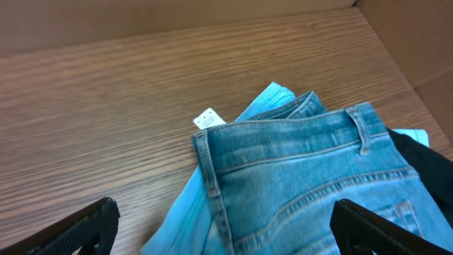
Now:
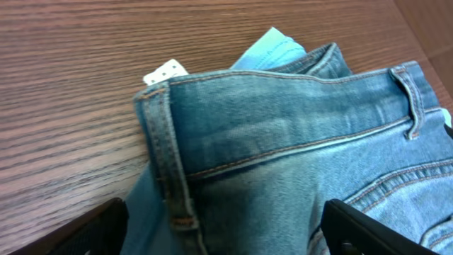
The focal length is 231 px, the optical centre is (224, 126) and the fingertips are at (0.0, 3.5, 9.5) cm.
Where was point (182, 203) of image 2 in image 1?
[213, 183]
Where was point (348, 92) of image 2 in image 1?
[312, 126]
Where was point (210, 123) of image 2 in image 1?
[225, 148]
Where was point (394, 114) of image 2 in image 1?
[345, 139]
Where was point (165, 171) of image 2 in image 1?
[205, 170]
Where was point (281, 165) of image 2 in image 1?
[258, 167]
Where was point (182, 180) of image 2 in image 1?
[213, 173]
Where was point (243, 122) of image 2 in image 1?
[241, 147]
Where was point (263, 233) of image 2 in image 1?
[249, 198]
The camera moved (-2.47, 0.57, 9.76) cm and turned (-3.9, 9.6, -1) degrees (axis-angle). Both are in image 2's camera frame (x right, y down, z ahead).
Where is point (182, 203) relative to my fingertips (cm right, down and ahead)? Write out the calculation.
Match in image 1: (213, 183)
Lens distortion: small
Without the rotation = (213, 183) rotated by (3.9, -9.6, 1) degrees = (173, 167)
Disparity in y = 167 - 203 = -36 px
Pixels from centre = 167 - 126 = 41 px
Depth = (focal length * move down - pixels from centre * move ahead) / disparity = (231 * 0.57 - 41 * 9.76) / (-36) = (131.67 - 400.16) / (-36) = -268.49 / (-36) = 7.5 cm
Right of the camera = (x - centre x) * depth / focal length = (182 - 224) * 7.5 / 231 = -1.4 cm
Down from the camera = (y - centre y) * depth / focal length = (203 - 126) * 7.5 / 231 = 2.5 cm
From the fingertips = (right, down, depth) - fingertips = (-1.4, 2.5, 7.5) - (0.0, 3.5, 9.5) = (-1.4, -1.0, -2.0) cm
Between the fingers? maybe
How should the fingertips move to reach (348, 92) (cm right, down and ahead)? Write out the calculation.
Match in image 1: (312, 126)
Lens distortion: small
Without the rotation = (312, 126) rotated by (3.9, -9.6, 1) degrees = (270, 112)
Disparity in x = 270 - 348 = -78 px
Pixels from centre = 270 - 224 = 46 px
Depth = (focal length * move right - pixels from centre * move ahead) / disparity = (231 * (-2.47) - 46 * 9.76) / (-78) = (-570.57 - 448.96) / (-78) = -1019.53 / (-78) = 13.1 cm
Right of the camera = (x - centre x) * depth / focal length = (348 - 224) * 13.1 / 231 = 7.0 cm
Down from the camera = (y - centre y) * depth / focal length = (92 - 126) * 13.1 / 231 = -1.9 cm
From the fingertips = (right, down, depth) - fingertips = (7.0, -1.9, 13.1) - (0.0, 3.5, 9.5) = (7.0, -5.4, 3.6) cm
Between the fingers? no
